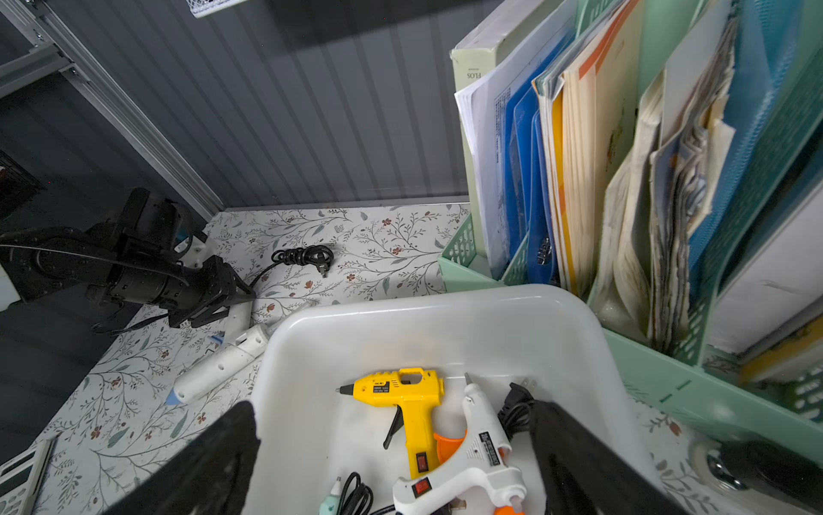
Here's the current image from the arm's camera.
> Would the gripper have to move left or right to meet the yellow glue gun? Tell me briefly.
Should be left.
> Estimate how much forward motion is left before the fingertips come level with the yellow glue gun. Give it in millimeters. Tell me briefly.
Around 173 millimeters forward.
